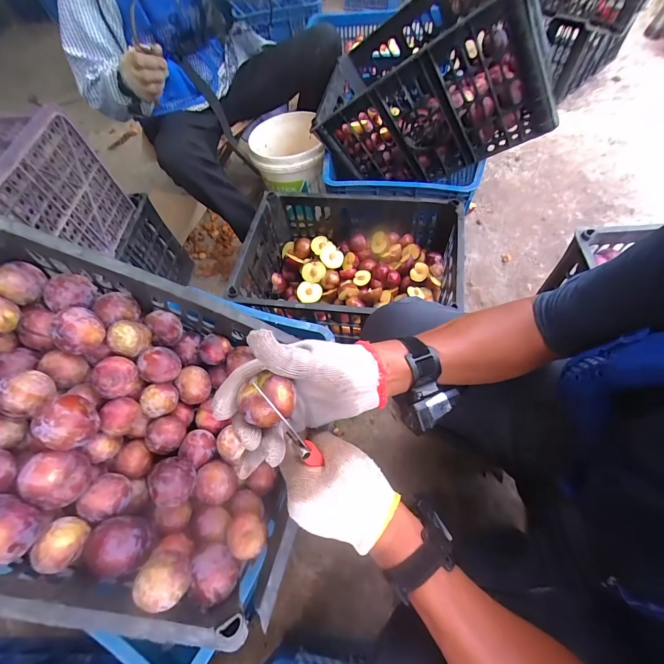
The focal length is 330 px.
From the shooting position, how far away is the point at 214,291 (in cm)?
108.4

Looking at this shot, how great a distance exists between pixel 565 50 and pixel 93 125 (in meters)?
1.953

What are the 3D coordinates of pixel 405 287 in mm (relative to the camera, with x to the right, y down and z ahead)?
(181, -110, 813)

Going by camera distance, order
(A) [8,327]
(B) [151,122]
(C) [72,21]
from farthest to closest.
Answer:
(B) [151,122] → (C) [72,21] → (A) [8,327]

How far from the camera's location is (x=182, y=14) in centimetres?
85.2

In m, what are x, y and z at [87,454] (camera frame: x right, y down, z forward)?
(-0.305, 0.152, 0.414)

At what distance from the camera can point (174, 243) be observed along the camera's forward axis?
103.3cm

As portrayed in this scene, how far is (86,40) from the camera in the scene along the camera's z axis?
79.2cm

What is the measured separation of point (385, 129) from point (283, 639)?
1070 millimetres

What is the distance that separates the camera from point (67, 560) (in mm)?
359

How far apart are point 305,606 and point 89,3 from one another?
137.9 cm

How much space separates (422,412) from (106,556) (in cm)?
37.6

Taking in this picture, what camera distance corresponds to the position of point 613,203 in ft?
3.457

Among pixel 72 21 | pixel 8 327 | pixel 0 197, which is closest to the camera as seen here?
pixel 8 327

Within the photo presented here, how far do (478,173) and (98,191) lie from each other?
0.882 m

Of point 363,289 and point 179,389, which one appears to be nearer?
point 179,389

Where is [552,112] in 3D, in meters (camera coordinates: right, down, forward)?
(0.440, -0.437, 0.663)

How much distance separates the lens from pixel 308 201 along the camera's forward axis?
0.845m

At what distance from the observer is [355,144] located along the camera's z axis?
0.844 metres

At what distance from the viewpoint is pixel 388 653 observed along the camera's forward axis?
0.348 meters

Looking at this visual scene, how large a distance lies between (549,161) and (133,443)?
147.0 cm

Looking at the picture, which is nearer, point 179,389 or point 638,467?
point 638,467

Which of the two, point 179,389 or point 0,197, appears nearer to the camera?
point 179,389
